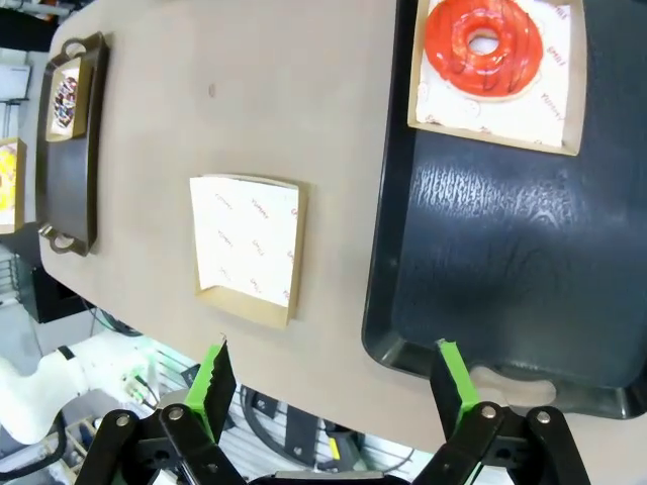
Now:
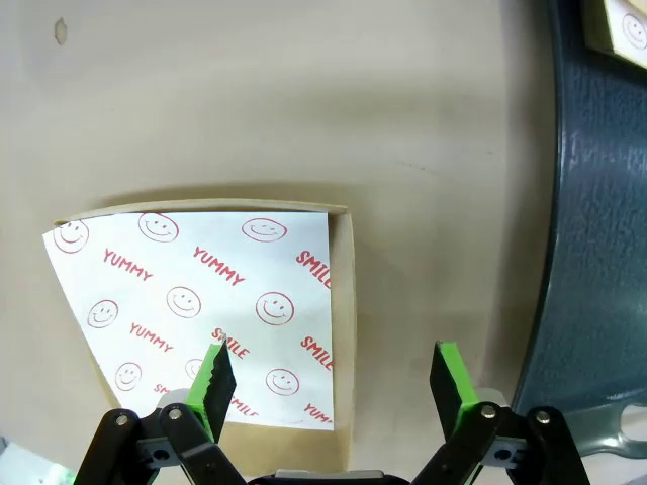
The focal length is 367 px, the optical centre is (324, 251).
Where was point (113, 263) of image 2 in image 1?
[218, 199]
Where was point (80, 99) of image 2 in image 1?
[217, 128]
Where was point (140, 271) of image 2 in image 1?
[228, 205]
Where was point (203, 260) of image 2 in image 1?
[254, 205]
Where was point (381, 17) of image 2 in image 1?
[335, 113]
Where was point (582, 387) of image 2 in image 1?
[433, 325]
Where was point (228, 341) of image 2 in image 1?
[257, 247]
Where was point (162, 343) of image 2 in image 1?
[229, 243]
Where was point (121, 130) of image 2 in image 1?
[233, 146]
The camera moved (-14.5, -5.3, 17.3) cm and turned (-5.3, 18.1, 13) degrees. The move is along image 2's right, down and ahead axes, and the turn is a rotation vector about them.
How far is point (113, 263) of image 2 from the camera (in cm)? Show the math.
Match in image 1: (218, 199)
Lens distortion: too large to triangulate
Estimated depth ≈ 14.2 cm
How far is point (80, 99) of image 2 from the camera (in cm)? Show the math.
Match in image 1: (217, 128)
Lens distortion: too large to triangulate
Estimated depth ≈ 14.3 cm
